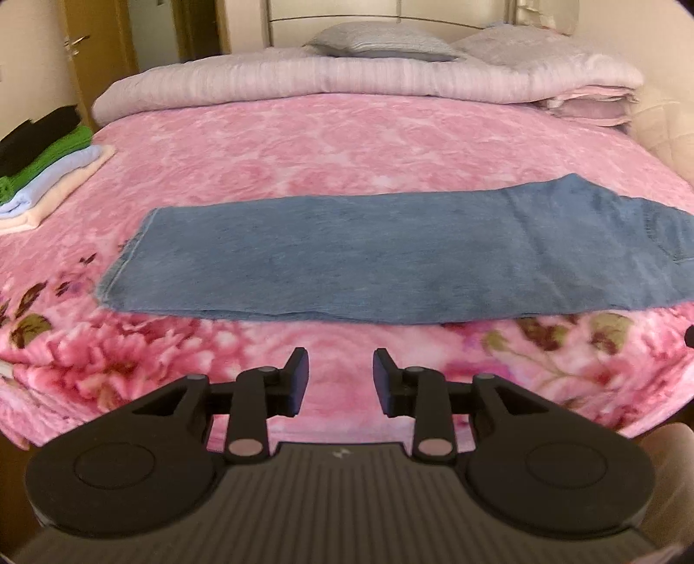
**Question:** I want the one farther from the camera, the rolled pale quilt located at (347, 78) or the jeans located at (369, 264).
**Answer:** I think the rolled pale quilt.

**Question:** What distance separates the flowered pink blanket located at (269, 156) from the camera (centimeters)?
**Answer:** Looks like 50.6 cm.

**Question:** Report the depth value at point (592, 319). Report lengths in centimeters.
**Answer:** It's roughly 24.9 cm from the lens.

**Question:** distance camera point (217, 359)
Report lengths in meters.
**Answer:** 0.236 m or so.

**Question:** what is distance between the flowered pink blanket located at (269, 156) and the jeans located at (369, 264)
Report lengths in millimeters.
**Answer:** About 315 mm apart.

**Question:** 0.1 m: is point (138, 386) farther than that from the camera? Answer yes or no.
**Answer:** Yes

